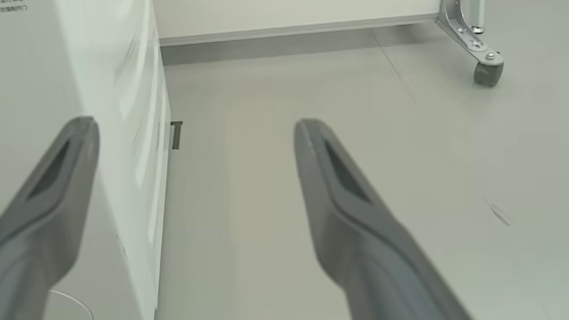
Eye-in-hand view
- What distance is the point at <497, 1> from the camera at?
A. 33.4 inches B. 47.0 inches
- B.
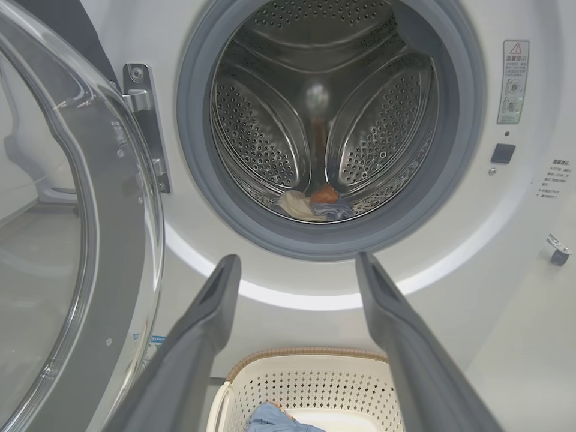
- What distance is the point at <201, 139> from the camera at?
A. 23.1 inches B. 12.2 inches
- B.
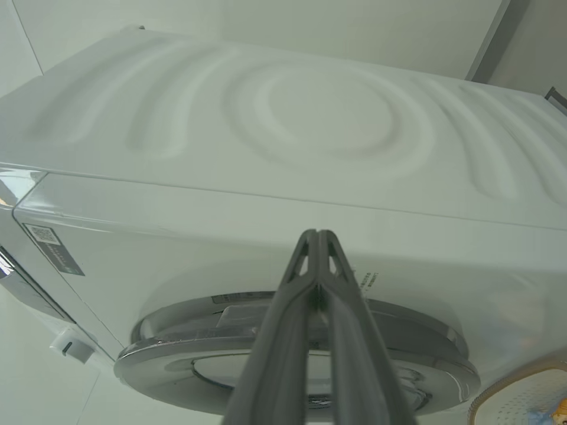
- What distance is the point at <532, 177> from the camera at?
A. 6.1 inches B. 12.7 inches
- B.
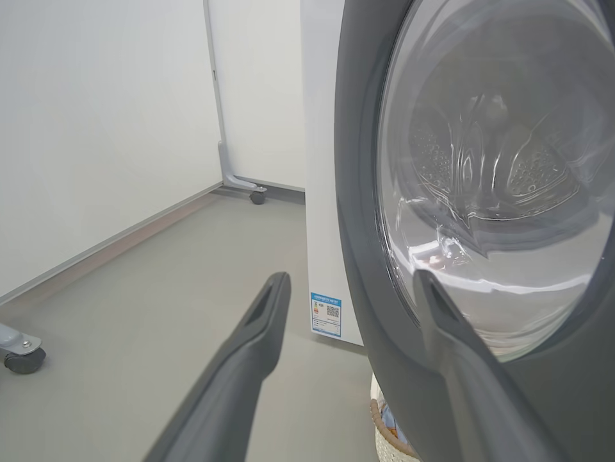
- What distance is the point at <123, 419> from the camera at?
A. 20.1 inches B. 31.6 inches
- A.
